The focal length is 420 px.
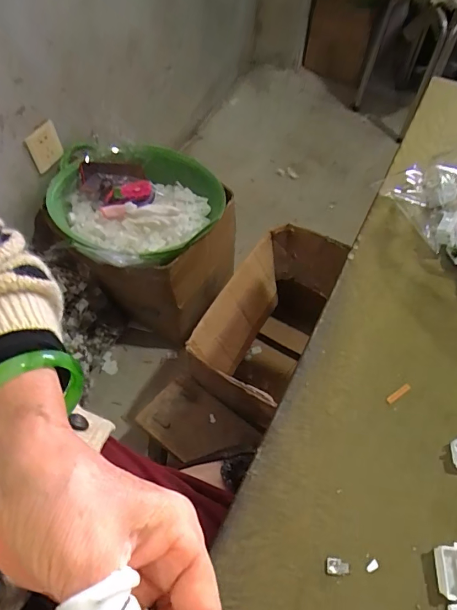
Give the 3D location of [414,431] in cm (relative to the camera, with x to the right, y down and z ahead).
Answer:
(12.9, 8.7, 28.6)

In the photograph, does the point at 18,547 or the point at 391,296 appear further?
the point at 391,296

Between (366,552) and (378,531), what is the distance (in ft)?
0.05

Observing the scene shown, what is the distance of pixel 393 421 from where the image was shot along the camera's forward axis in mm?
290

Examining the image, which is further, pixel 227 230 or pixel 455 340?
pixel 227 230

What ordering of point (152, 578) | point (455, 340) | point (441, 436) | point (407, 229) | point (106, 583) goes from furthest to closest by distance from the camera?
point (407, 229) → point (455, 340) → point (441, 436) → point (152, 578) → point (106, 583)

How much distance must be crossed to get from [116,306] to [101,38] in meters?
0.65

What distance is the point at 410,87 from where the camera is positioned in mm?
1926

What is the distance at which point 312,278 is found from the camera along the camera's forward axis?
3.263 feet

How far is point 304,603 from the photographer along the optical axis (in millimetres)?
228

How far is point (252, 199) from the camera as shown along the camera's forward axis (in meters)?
1.50

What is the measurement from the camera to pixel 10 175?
883 mm

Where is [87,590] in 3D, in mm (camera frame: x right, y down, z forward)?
(-51, 104, 152)

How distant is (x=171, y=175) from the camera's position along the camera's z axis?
3.485ft

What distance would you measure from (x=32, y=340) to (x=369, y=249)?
11.29 inches

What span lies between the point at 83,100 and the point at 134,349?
62.1cm

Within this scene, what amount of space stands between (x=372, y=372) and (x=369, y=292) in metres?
0.07

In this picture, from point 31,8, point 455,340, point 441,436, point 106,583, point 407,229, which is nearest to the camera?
point 106,583

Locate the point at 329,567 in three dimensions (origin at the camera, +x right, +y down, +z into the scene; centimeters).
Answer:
(5.8, 15.1, 23.7)

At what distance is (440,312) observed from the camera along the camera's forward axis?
34.2cm

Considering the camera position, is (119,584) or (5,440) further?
(5,440)

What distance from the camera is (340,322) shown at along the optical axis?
1.092 ft

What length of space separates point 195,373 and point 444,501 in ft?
1.89
